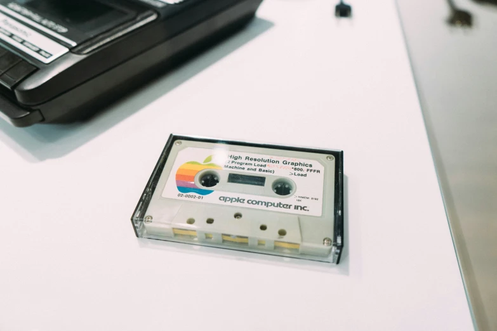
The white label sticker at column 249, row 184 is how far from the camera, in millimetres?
300 mm.
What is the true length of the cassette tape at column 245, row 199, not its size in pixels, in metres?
0.108 m.
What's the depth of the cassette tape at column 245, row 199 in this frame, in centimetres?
29.2 cm.
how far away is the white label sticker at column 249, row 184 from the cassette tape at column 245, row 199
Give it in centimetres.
1.1 cm.
